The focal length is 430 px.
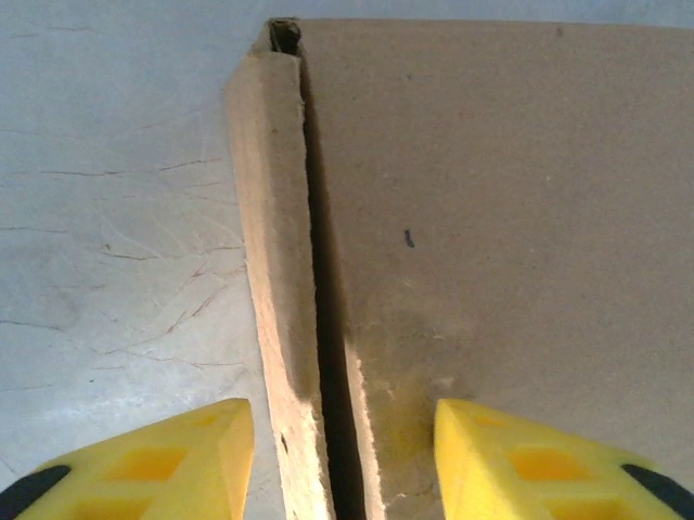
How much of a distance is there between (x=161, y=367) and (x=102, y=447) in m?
0.061

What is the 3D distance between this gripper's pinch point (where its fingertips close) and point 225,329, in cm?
5.6

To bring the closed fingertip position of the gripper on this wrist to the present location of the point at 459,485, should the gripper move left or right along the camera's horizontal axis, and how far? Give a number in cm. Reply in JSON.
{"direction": "right", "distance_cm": 2.1}

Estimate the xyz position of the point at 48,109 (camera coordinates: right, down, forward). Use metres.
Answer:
(-0.072, -0.037, 0.103)

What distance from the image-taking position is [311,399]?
86mm

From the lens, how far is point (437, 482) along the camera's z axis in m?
0.098

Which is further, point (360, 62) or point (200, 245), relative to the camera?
point (200, 245)

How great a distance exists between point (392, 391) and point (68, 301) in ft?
0.293

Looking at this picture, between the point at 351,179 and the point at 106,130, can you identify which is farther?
the point at 106,130

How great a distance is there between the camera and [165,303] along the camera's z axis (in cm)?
12.4

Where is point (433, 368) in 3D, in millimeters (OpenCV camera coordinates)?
(20, 24, 94)

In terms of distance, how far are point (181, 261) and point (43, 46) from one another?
0.202 ft

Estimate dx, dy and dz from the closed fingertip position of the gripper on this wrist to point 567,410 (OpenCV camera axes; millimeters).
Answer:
(57, 3, 14)

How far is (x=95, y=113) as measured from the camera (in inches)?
4.23

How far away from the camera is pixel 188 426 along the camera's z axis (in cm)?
7.6

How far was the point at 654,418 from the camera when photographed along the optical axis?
11.7 centimetres

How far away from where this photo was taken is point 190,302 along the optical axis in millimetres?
127

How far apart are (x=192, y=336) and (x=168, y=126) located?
6.1cm

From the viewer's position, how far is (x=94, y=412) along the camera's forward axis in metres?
0.123

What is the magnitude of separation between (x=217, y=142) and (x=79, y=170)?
36 millimetres

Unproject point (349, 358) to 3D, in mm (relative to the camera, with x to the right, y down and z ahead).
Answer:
(2, 20, 88)

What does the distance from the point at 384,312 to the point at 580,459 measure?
0.136 feet

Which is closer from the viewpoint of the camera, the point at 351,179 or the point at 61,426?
the point at 351,179

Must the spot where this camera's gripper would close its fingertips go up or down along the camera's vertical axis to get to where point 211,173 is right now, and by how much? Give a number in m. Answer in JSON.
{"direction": "up", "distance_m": 0.060}

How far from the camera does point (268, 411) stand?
14.5cm
